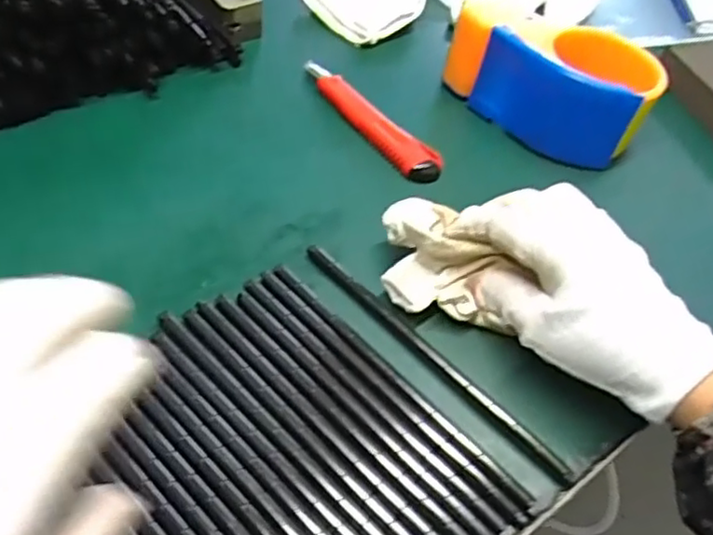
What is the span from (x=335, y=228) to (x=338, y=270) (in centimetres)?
3.3

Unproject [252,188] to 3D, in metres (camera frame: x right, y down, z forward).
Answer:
(-0.065, -0.049, 0.406)

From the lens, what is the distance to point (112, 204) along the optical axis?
0.396m

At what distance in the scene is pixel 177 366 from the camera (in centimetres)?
31.3

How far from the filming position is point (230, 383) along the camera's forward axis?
31.0 centimetres

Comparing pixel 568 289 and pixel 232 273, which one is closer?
pixel 568 289

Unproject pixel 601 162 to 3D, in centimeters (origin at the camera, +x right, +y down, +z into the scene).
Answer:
(15.9, -6.8, 43.7)

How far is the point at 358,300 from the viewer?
0.350 metres

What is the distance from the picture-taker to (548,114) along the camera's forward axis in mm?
437

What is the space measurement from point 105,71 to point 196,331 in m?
0.210

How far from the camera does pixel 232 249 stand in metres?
0.370

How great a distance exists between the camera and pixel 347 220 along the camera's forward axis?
1.273ft

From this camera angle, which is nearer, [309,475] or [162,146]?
[309,475]

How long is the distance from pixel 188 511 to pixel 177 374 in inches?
2.58

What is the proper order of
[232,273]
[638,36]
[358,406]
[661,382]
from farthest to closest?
[638,36], [232,273], [358,406], [661,382]

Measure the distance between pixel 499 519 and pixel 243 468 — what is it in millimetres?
111

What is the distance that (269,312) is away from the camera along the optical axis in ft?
1.112

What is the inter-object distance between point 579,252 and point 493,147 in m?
0.169

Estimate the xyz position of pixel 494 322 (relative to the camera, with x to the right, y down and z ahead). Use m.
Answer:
(0.070, 0.028, 0.340)

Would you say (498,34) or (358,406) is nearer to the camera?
(358,406)

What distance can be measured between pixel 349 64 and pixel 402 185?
0.458 feet

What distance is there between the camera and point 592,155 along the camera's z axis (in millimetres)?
435

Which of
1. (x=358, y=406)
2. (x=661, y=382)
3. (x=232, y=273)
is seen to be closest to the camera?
(x=661, y=382)
